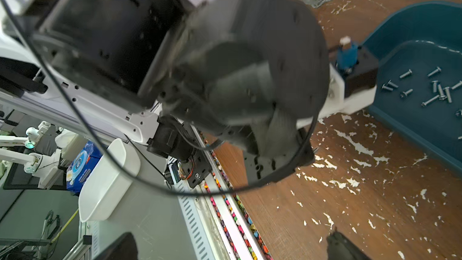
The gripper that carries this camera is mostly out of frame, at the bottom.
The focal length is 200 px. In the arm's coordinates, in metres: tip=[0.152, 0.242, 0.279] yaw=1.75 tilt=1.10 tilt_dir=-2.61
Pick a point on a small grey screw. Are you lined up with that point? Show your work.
Small grey screw: pixel (461, 137)
Spot straight below the gripper: (338, 255)
Error right in the picture ≈ 0.176 m
Error up in the picture ≈ 0.121 m
Picture right, in the arm's axes = (cos(yaw), sin(yaw)) = (cos(1.75), sin(1.75)) = (-0.178, 0.984)
Picture up, in the arm's axes = (-sin(yaw), cos(yaw)) = (-0.984, -0.178)
Move = error right × picture right + error up × picture up = 0.176 × (-0.178, 0.984) + 0.121 × (-0.984, -0.178) = (-0.150, 0.152) m
Target = tip + move = (0.152, 0.242) + (-0.150, 0.152) = (0.002, 0.394) m
Length of the move = √((-0.150)² + 0.152²) = 0.214 m
Lined up (within 0.02 m)? 0.214 ≥ 0.02, so no
